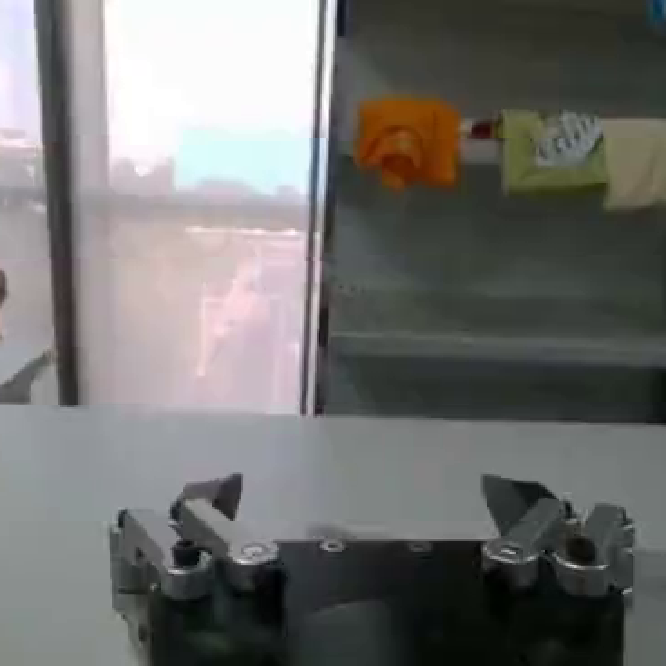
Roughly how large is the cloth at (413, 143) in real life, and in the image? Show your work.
Actual size ≈ 18.1 cm
Opposite edges: (355, 143), (458, 143)
Size in the image = 458 - 355 = 103 px
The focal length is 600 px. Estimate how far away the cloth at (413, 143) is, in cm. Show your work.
Distance = focal length × actual size / size in the image = 600 × 18.1 / 103 = 105.4 cm
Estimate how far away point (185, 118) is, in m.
1.569
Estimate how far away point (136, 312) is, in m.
1.704
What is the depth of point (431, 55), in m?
1.388
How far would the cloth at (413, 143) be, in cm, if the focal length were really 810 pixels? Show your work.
Distance = focal length × actual size / size in the image = 810 × 18.1 / 103 = 142.3 cm
